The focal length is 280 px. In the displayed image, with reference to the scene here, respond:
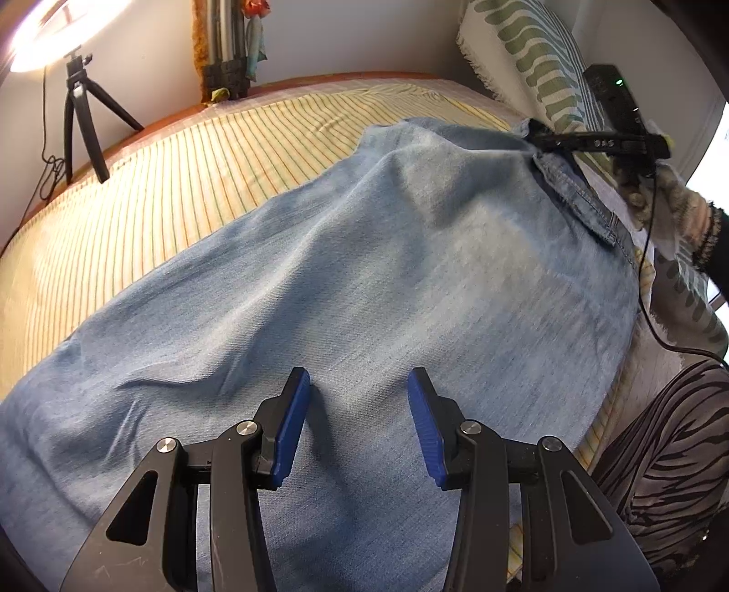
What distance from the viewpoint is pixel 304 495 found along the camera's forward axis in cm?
9.1

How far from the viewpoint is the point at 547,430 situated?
105 millimetres

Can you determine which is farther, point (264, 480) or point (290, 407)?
point (290, 407)

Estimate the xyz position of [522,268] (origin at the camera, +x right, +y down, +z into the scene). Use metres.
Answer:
(0.102, -0.020, 0.152)

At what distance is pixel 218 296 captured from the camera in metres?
0.136

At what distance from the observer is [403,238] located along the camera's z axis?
0.160 meters

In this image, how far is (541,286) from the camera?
0.146 metres

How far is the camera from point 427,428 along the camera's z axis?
0.084m

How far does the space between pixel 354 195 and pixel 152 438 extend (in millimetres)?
180

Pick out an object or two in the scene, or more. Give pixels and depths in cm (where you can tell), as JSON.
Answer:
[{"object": "waistband", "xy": [579, 201]}, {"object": "yellow striped sheet", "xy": [173, 191], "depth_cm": 19.3}, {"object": "tripod", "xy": [86, 125]}]

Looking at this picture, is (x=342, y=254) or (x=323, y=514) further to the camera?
(x=342, y=254)

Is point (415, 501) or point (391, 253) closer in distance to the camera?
point (415, 501)

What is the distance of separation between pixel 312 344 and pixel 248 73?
15.44 inches

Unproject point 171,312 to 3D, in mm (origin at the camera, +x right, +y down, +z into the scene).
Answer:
(-106, 7, 131)

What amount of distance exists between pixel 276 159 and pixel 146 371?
20.0cm

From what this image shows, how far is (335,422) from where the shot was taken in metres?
0.107

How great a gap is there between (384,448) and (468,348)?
62mm

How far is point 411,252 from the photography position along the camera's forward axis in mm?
156
